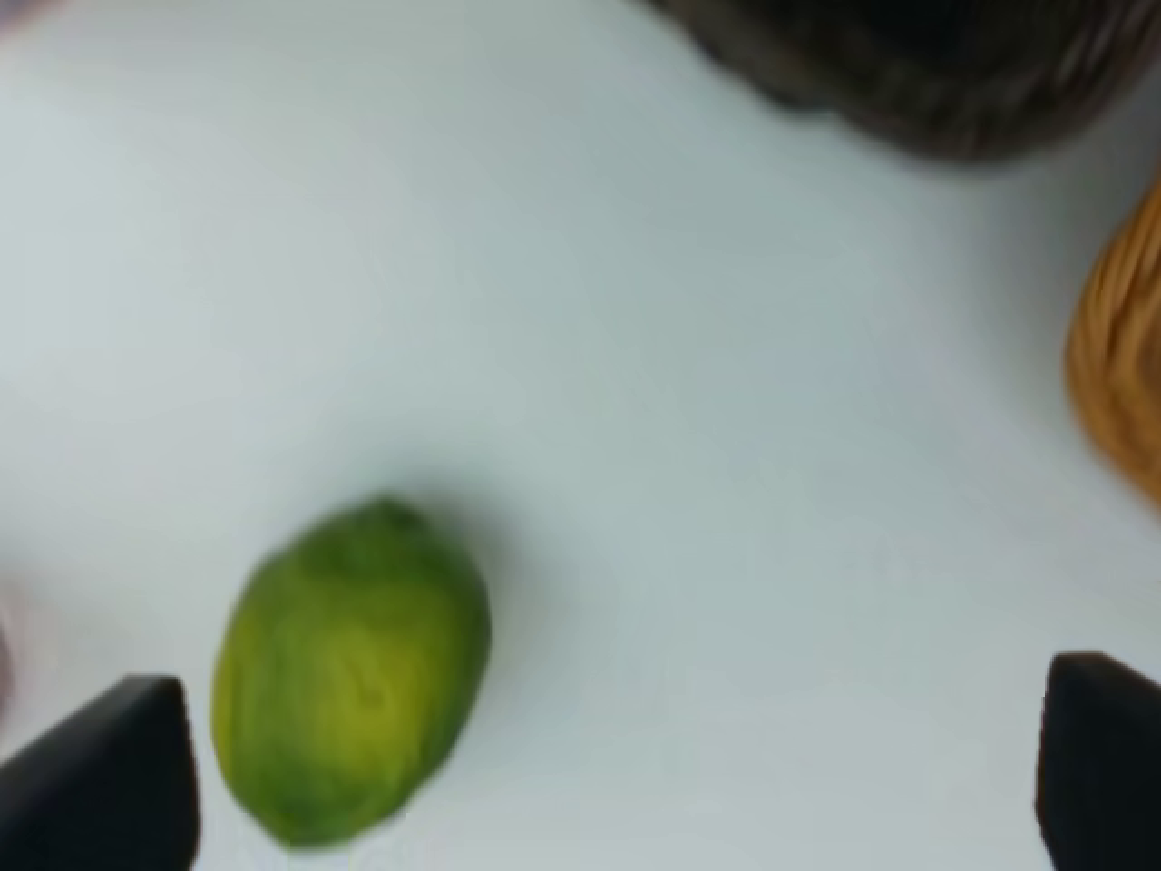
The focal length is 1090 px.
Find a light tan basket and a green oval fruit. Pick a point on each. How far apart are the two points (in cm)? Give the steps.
Light tan basket: at (1123, 363), depth ≈ 23.4 cm
Green oval fruit: at (354, 670), depth ≈ 23.0 cm
Difference across the image ≈ 17.5 cm
Depth difference = 23.4 - 23.0 = 0.4 cm
Straight-line distance = sqrt(difference across the image^2 + depth difference^2) = sqrt(17.5^2 + 0.4^2) = 17.5 cm
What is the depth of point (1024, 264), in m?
0.303
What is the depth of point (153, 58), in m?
0.276
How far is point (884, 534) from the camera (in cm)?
30.4
